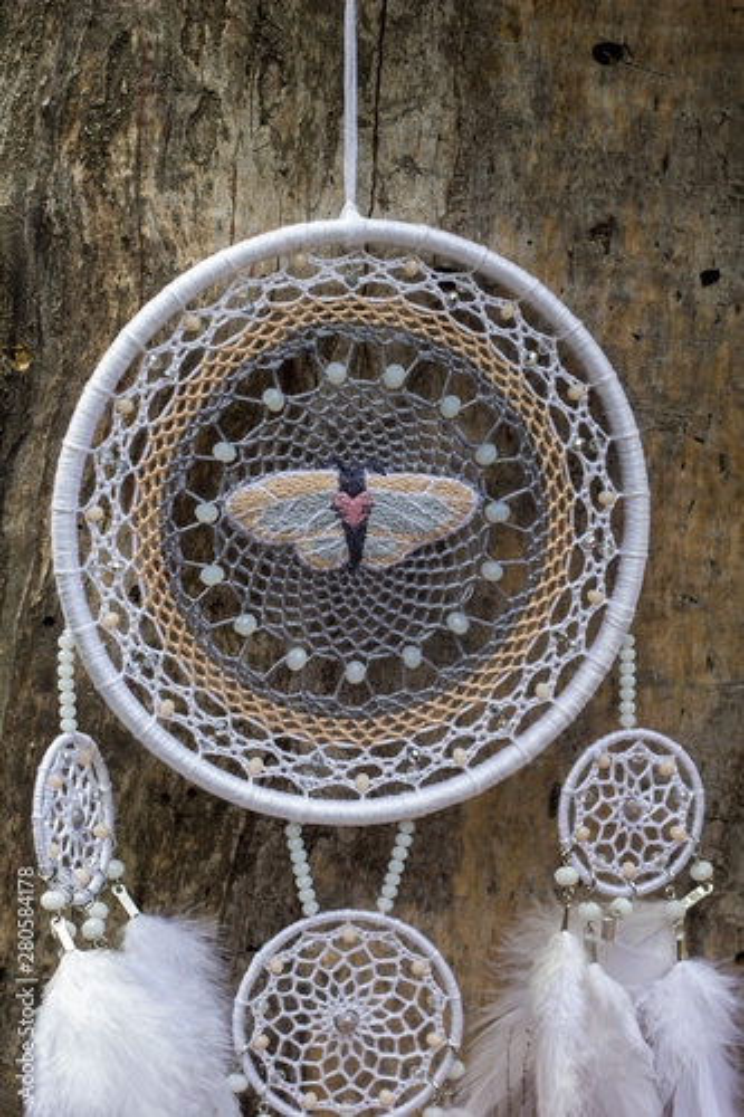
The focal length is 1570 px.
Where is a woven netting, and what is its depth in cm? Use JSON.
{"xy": [409, 588], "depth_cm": 56.8}
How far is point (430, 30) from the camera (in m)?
0.57
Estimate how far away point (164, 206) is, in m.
0.56
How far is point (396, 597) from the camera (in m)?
0.55
